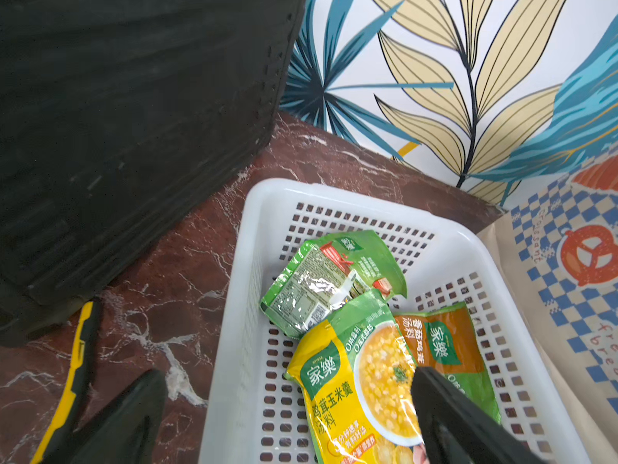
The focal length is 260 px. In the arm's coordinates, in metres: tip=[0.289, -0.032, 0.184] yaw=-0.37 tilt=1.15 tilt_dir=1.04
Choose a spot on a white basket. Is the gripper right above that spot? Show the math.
White basket: pixel (256, 426)
Going straight down, the gripper lands at: (244, 404)
Offset right in the image ≈ 0.027 m
Offset up in the image ≈ -0.006 m
Image right, in the arm's axes = (cos(yaw), sin(yaw)) = (cos(-0.37), sin(-0.37)) = (0.932, -0.362)
Image up, in the arm's axes = (-sin(yaw), cos(yaw)) = (0.362, 0.932)
Move = offset right · image right + offset up · image up = 0.027 · (0.932, -0.362) + (-0.006) · (0.362, 0.932) = (0.023, -0.015) m
Target = tip + move = (0.289, -0.032) + (0.023, -0.015) = (0.312, -0.047) m
Length of the move = √(0.023² + (-0.015)²) = 0.027 m
Lined up (within 0.02 m)? 0.027 ≥ 0.02, so no
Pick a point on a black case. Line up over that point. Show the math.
Black case: pixel (94, 110)
Going straight down, the gripper lands at: (244, 404)
Offset right in the image ≈ -0.112 m
Offset up in the image ≈ 0.120 m
Image right, in the arm's axes = (cos(yaw), sin(yaw)) = (cos(-0.37), sin(-0.37)) = (0.932, -0.362)
Image up, in the arm's axes = (-sin(yaw), cos(yaw)) = (0.362, 0.932)
Move = offset right · image right + offset up · image up = -0.112 · (0.932, -0.362) + 0.120 · (0.362, 0.932) = (-0.061, 0.152) m
Target = tip + move = (0.289, -0.032) + (-0.061, 0.152) = (0.228, 0.120) m
Length of the move = √((-0.061)² + 0.152²) = 0.164 m
Lined up before the move (within 0.02 m)? 0.164 ≥ 0.02, so no
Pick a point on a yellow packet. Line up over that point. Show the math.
Yellow packet: pixel (352, 366)
Going straight down, the gripper lands at: (244, 404)
Offset right in the image ≈ 0.110 m
Offset up in the image ≈ 0.037 m
Image right, in the arm's axes = (cos(yaw), sin(yaw)) = (cos(-0.37), sin(-0.37)) = (0.932, -0.362)
Image up, in the arm's axes = (-sin(yaw), cos(yaw)) = (0.362, 0.932)
Move = offset right · image right + offset up · image up = 0.110 · (0.932, -0.362) + 0.037 · (0.362, 0.932) = (0.116, -0.005) m
Target = tip + move = (0.289, -0.032) + (0.116, -0.005) = (0.405, -0.037) m
Length of the move = √(0.116² + (-0.005)²) = 0.116 m
Lined up before the move (within 0.02 m)? 0.116 ≥ 0.02, so no
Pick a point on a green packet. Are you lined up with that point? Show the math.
Green packet: pixel (339, 265)
Going straight down, the gripper lands at: (244, 404)
Offset right in the image ≈ 0.104 m
Offset up in the image ≈ 0.135 m
Image right, in the arm's axes = (cos(yaw), sin(yaw)) = (cos(-0.37), sin(-0.37)) = (0.932, -0.362)
Image up, in the arm's axes = (-sin(yaw), cos(yaw)) = (0.362, 0.932)
Move = offset right · image right + offset up · image up = 0.104 · (0.932, -0.362) + 0.135 · (0.362, 0.932) = (0.146, 0.088) m
Target = tip + move = (0.289, -0.032) + (0.146, 0.088) = (0.435, 0.056) m
Length of the move = √(0.146² + 0.088²) = 0.170 m
Lined up (within 0.02 m)? 0.170 ≥ 0.02, so no
